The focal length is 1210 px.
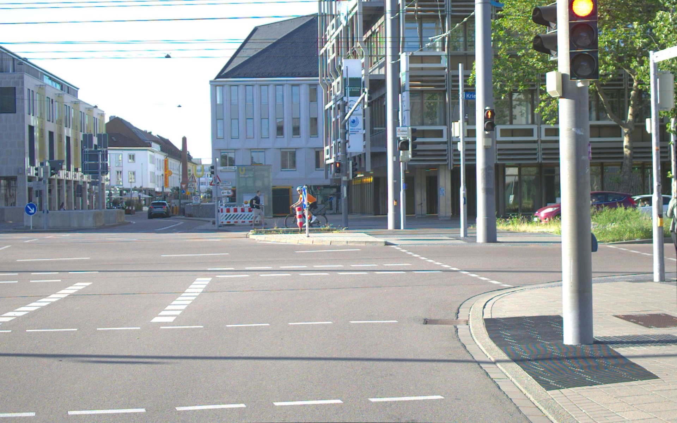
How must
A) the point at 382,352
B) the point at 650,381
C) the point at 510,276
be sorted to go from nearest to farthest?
1. the point at 650,381
2. the point at 382,352
3. the point at 510,276

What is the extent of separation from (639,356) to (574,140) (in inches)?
2283

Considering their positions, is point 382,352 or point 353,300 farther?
point 353,300

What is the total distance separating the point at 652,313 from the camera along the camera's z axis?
46.5 feet

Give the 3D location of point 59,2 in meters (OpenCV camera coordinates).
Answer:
(-7.70, -5.66, 33.60)

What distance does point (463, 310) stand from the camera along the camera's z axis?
49.1 feet

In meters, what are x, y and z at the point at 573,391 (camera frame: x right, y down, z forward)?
(1.76, 1.36, 8.98)

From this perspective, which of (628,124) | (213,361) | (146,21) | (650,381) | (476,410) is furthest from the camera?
(628,124)

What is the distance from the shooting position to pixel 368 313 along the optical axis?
14.4m

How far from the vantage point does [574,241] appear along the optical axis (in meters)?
29.6

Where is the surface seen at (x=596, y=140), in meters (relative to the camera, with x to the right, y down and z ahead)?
(14.32, -3.67, 66.44)

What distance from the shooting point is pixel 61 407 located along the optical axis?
8.37 meters

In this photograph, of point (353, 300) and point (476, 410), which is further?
point (353, 300)

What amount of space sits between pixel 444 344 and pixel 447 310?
3.11m

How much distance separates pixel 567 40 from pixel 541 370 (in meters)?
49.9

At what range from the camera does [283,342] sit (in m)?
11.9

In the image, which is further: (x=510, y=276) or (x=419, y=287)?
(x=510, y=276)

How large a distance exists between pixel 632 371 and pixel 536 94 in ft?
194

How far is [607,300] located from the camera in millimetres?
15644

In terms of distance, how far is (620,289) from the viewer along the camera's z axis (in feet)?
57.3

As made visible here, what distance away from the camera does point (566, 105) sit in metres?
62.8

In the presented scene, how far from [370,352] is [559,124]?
56.5m

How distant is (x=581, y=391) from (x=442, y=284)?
10.0m
